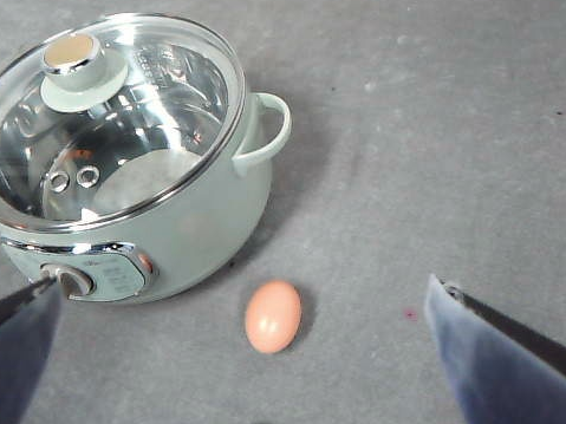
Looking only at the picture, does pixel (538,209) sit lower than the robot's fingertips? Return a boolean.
False.
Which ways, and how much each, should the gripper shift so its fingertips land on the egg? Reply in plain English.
Measured from the fingertips in the gripper frame, the egg lies 1.5 cm right, 16.1 cm down and 23.1 cm forward.
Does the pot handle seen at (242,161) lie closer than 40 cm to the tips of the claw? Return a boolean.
True
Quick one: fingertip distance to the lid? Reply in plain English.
Measured at the fingertips, my distance to the lid is 41.3 cm.
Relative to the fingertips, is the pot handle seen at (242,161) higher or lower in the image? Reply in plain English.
In the image, the pot handle seen at (242,161) appears higher than the fingertips.
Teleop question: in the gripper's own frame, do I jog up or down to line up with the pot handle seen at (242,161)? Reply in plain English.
In the end effector's frame, the vertical direction toward the pot handle seen at (242,161) is down.
